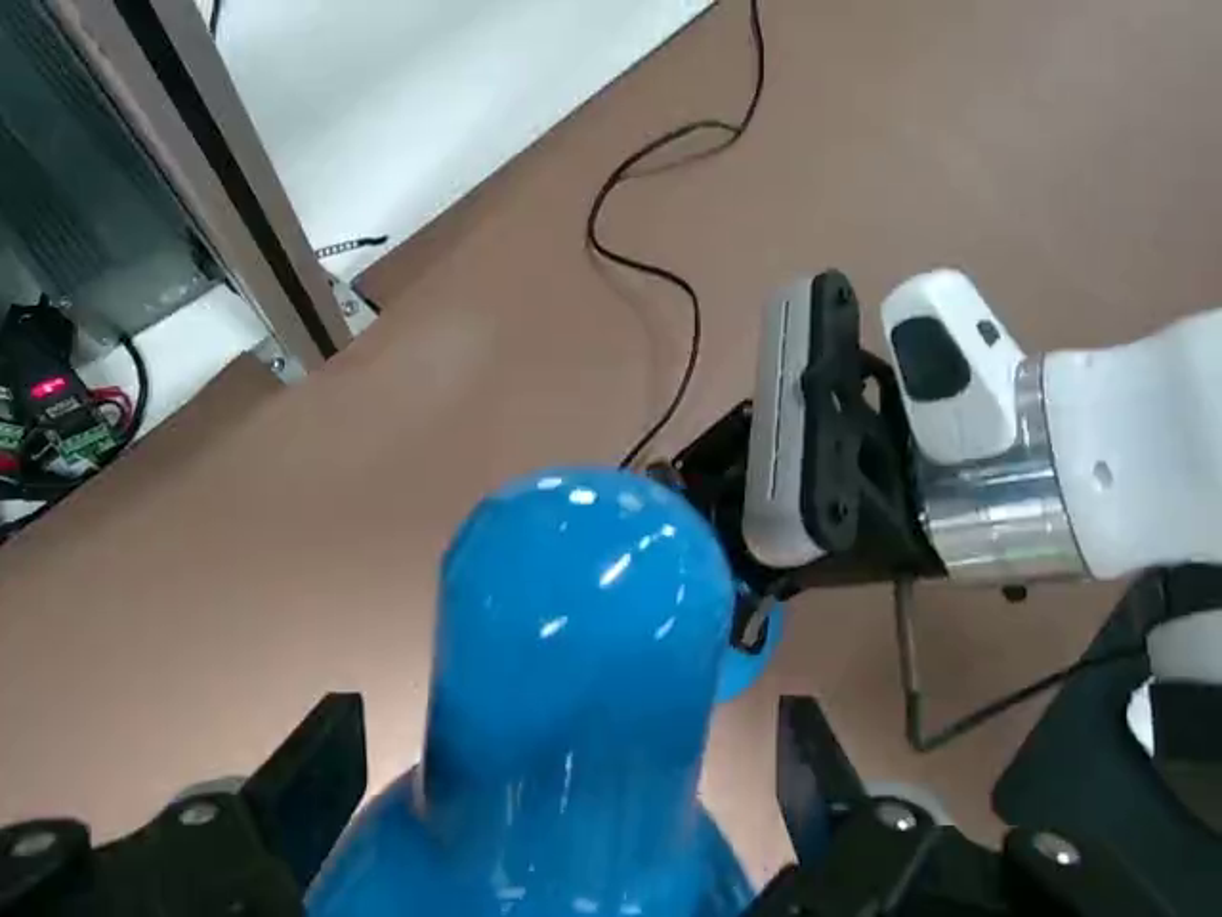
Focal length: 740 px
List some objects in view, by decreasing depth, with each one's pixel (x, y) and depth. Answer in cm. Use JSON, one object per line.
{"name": "black electronic device", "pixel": [52, 413], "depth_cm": 44.0}
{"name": "black electronic device", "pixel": [858, 493], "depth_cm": 26.6}

